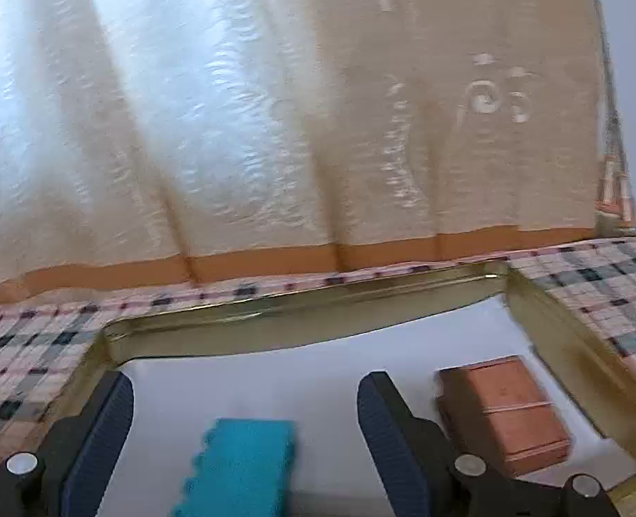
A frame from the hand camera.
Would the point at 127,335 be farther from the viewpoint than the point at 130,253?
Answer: No
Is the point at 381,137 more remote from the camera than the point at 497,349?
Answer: Yes
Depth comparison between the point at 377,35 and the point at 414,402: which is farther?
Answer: point at 377,35
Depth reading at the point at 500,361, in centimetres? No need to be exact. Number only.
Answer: 23
